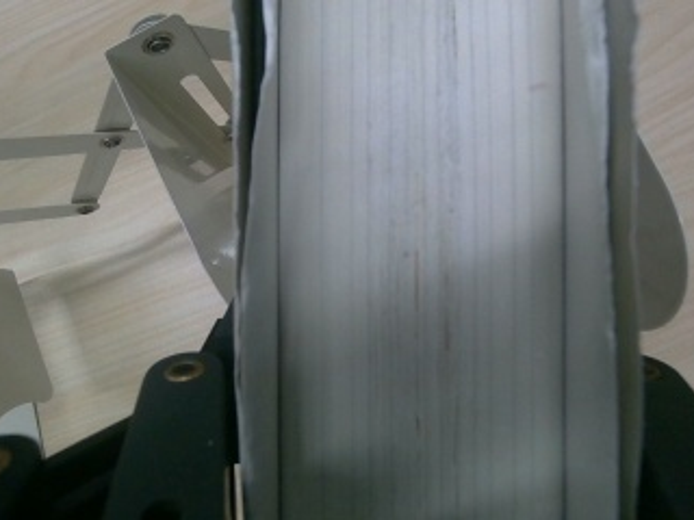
book pixel: (426, 217)
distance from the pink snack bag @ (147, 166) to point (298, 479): Not in the image
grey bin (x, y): No grey bin in this image
point (24, 107) depth value: 28.4 cm
camera-to-point (40, 172) distance: 28.0 cm
